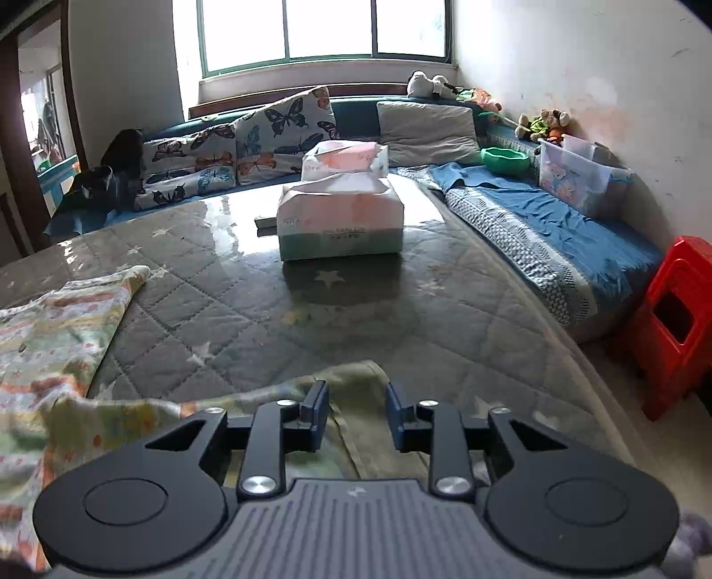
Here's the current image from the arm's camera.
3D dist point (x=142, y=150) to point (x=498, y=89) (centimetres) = 231
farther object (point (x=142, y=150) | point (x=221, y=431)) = point (x=142, y=150)
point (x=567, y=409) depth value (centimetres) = 17
